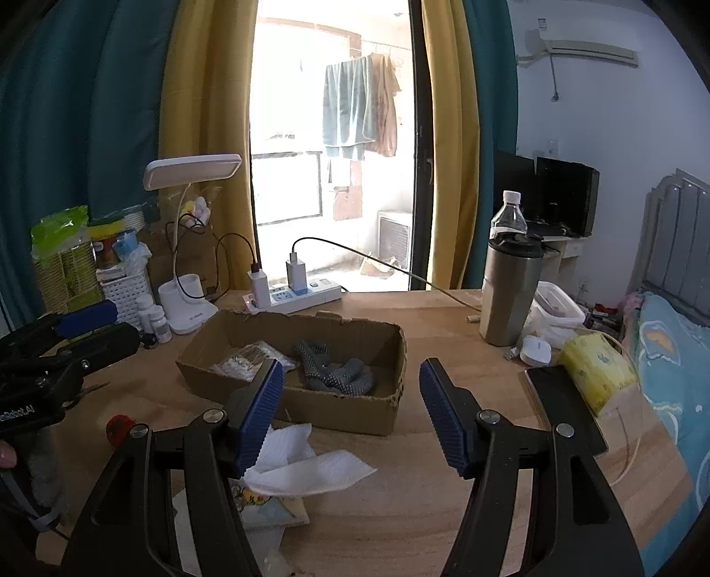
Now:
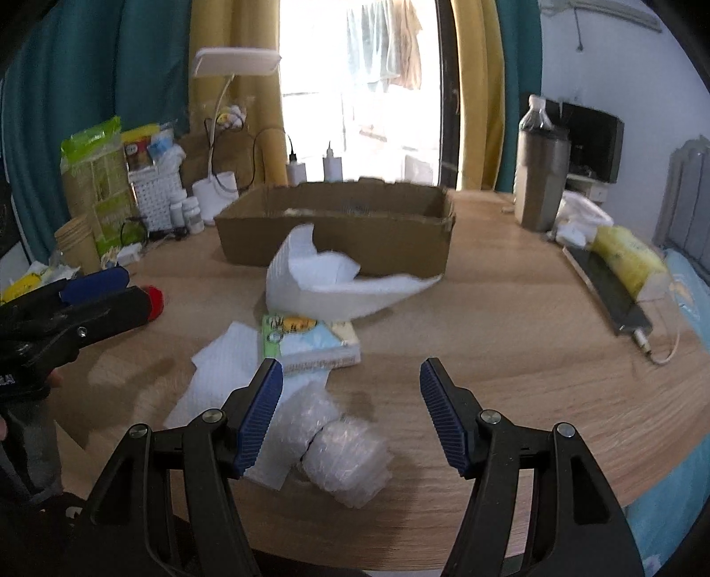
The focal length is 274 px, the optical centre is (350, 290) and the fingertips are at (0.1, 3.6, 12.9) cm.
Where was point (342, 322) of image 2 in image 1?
[292, 497]
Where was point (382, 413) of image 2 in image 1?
[326, 564]
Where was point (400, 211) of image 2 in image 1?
[356, 354]
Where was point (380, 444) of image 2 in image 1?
out of view
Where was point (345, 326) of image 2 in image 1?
[295, 500]
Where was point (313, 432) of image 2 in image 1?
out of view
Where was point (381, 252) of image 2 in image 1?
[332, 416]
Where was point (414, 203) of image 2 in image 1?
[370, 343]
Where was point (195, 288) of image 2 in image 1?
[161, 414]
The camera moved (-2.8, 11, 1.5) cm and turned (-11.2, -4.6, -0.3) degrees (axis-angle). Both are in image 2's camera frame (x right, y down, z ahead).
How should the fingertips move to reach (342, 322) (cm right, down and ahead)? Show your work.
Same point in image 1: (292, 497)
Lens distortion: too large to triangulate
Estimated depth ≈ 19.1 cm
Right of the camera = (x − centre x) × depth ÷ focal length = (342 − 350) × 19.1 ÷ 274 = -0.6 cm
Down from the camera = (y − centre y) × depth ÷ focal length = (322 − 290) × 19.1 ÷ 274 = 2.2 cm
From the fingertips = (right, down, depth) − fingertips = (-0.6, 2.2, 19.1) − (0.1, 3.6, 12.9) = (-0.7, -1.4, 6.2) cm
Between the fingers? no
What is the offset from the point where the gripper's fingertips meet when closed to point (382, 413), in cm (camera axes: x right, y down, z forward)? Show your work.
Same point in image 1: (326, 564)
Lens distortion: too large to triangulate
Estimated depth ≈ 16.0 cm
Right of the camera ≈ 2.0 cm
Down from the camera ≈ 7.8 cm
From the fingertips = (right, down, depth) − fingertips = (2.0, 7.8, 16.0) − (0.1, 3.6, 12.9) = (1.9, 4.2, 3.1) cm
Between the fingers? no
